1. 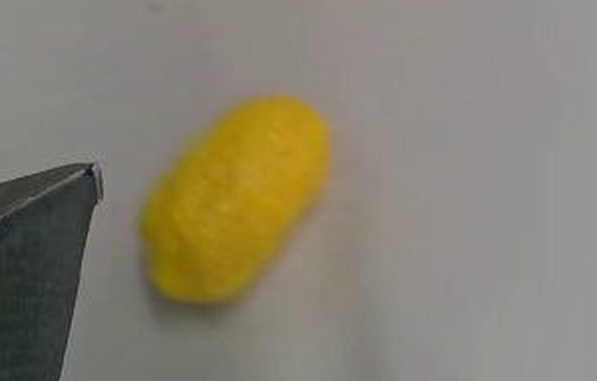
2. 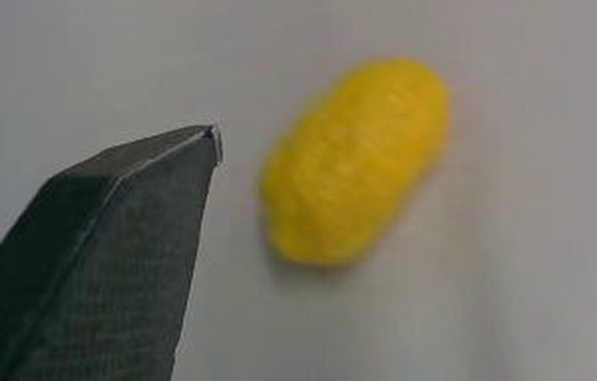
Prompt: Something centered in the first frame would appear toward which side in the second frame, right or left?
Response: right

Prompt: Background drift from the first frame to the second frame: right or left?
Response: right

